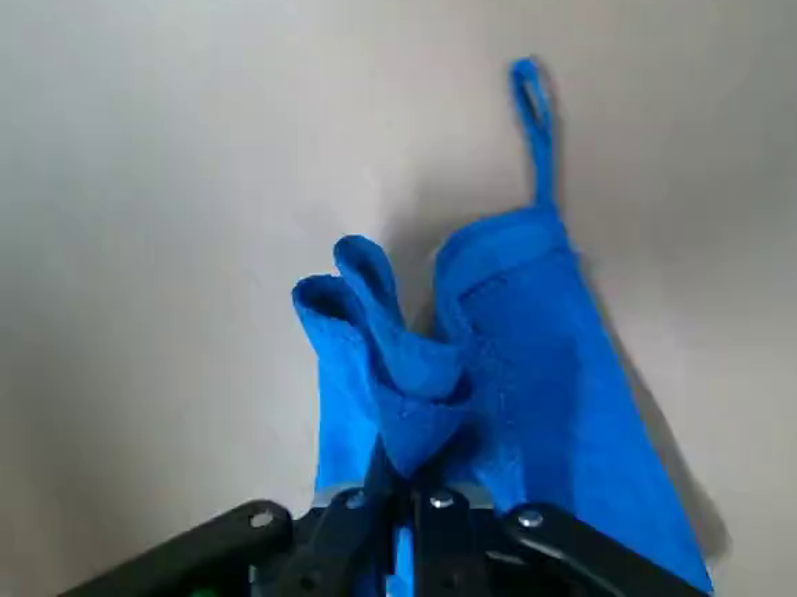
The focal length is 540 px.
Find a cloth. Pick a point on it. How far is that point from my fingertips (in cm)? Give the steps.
Where the fingertips would meet: at (413, 455), depth ≈ 15.6 cm
Cloth: at (519, 368), depth ≈ 16.8 cm
Ahead = object depth − fingertip depth = 16.8 − 15.6 = 1.2 cm
Right of the fingertips ≈ 3.2 cm
Down from the fingertips ≈ -2.3 cm
Straight-line distance = √(ahead² + right² + down²) = √(1.2² + 3.2² + (-2.3)²) = 4.1 cm
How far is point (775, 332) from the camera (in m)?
0.165
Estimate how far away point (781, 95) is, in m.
0.151
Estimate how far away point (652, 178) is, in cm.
16.5
